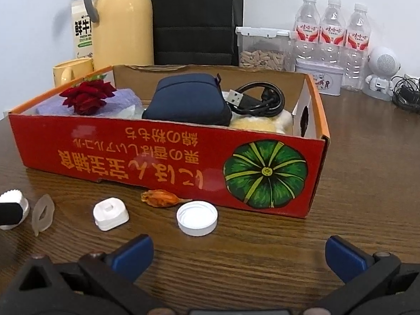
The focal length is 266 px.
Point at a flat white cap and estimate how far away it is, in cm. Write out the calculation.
Position in the image: (197, 220)
Edge pixels: (176, 218), (217, 218)
Apparent size = 217 - 176 = 41 px
True size ≈ 3.0 cm
Depth = focal length · true size / apparent size = 266 · 3.0 / 41 = 19.5 cm
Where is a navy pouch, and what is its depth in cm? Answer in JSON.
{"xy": [190, 101], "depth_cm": 20.5}
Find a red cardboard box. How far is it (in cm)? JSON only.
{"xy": [133, 149], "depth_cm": 19.5}
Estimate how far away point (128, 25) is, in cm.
43.4
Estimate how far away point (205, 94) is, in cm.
21.8
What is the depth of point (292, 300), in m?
0.145
